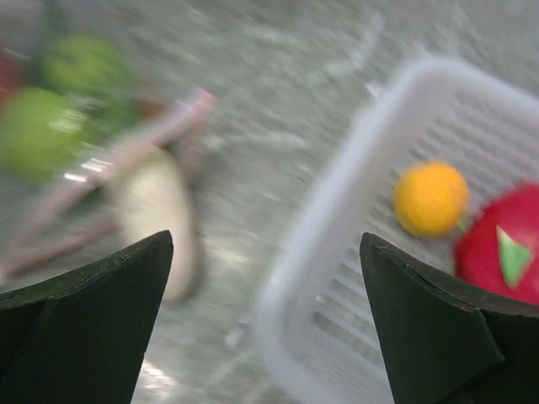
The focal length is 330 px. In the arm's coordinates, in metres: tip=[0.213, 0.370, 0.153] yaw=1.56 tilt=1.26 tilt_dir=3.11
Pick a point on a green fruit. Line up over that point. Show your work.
Green fruit: pixel (44, 130)
Spot straight below the gripper: (260, 285)
Offset right in the picture ~ -0.166 m
Offset up in the picture ~ 0.101 m
Picture right, in the arm's axes = (cos(yaw), sin(yaw)) = (cos(1.56), sin(1.56)) = (0.011, 1.000)
Picture up, in the arm's axes = (-sin(yaw), cos(yaw)) = (-1.000, 0.011)
Move = offset right * picture right + offset up * picture up = -0.166 * (0.011, 1.000) + 0.101 * (-1.000, 0.011) = (-0.103, -0.165) m
Target = tip + move = (0.213, 0.370) + (-0.103, -0.165) = (0.110, 0.205) m
Distance to move = sqrt((-0.103)**2 + (-0.165)**2) = 0.195 m
Lined up to begin with (within 0.02 m)? 0.195 >= 0.02, so no
